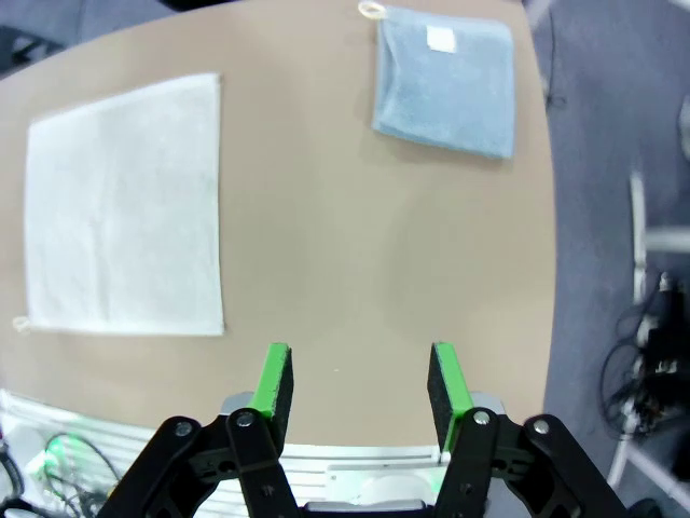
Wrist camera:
What's the depth of the surface at [31, 364] in this frame in centimeters? Just the number.
Answer: 48.1
What's the depth of the surface at [104, 399] in this frame in centimeters? Just the number.
Answer: 47.6
Estimate depth: the surface at [157, 110]. (in centimeters) Just the number.
Answer: 45.1
Is the surface at [418, 71] nearer than 60 cm to the camera or not? (yes/no)
Answer: Yes.
between the surface at [49, 460] and the surface at [421, 370] which is further from camera
Answer: surface at [49, 460]
What's the camera depth reading for the surface at [316, 231] in centimeters? Just the number.
Answer: 45.2
If I drew a straight line from the surface at [316, 231] to the surface at [418, 71], how long would it be in centimeters? Just the number.
Answer: 22.6
What is the distance between the surface at [421, 370] and the surface at [104, 399], measured point to point in centimeters? Just the number.
Answer: 45.2
